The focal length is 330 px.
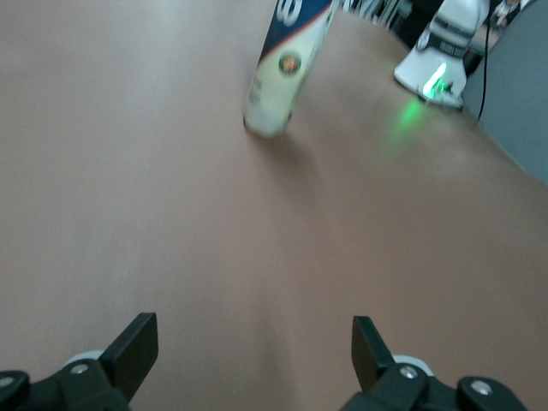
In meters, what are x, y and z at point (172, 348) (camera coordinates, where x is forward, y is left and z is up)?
(0.261, 0.082, -0.111)

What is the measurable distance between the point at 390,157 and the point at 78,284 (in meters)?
0.53

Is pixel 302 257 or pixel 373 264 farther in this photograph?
pixel 373 264

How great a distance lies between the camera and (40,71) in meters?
0.44

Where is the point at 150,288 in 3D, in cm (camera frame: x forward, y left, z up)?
(28.9, 11.1, -6.9)

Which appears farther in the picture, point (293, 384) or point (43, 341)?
point (293, 384)

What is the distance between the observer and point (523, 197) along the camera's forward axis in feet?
2.27

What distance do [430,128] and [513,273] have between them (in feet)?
1.34

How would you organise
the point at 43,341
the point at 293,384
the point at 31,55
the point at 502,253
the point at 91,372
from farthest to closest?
the point at 502,253 > the point at 31,55 > the point at 293,384 > the point at 43,341 > the point at 91,372

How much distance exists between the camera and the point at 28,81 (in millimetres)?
417

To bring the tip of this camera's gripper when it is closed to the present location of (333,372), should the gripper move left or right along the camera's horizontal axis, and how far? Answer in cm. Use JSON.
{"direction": "right", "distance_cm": 6.1}

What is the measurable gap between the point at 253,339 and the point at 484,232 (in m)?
0.45

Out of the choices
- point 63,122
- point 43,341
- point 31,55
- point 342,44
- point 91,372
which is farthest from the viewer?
point 342,44

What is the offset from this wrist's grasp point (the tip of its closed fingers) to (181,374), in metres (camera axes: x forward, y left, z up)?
(0.087, 0.063, -0.064)

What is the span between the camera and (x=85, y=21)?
0.57 metres

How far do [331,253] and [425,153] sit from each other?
1.333 feet

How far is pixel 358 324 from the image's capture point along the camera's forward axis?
0.14 m

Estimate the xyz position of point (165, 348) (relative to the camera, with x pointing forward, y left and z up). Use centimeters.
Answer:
(26.0, 8.7, -11.0)

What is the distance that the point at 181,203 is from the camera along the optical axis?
0.37 meters

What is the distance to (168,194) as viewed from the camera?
0.37m

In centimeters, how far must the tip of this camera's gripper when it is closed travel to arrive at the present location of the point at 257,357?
13.2

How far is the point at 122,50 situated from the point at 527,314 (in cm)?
72.3

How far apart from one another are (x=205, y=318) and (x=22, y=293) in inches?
5.53

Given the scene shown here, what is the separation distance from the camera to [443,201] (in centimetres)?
56.7

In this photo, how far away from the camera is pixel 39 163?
0.34 metres

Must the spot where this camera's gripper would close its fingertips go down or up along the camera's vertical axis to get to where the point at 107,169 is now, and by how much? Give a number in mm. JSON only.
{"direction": "up", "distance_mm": 105}

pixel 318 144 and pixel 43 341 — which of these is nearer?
pixel 43 341
